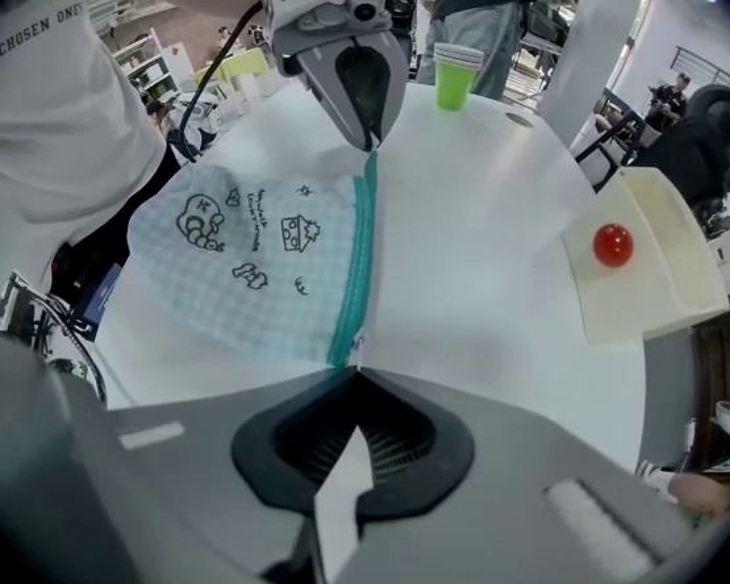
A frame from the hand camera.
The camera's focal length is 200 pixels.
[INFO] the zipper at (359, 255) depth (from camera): 5 inches
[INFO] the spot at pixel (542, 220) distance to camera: 6 inches
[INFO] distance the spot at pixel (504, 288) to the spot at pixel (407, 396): 4 inches
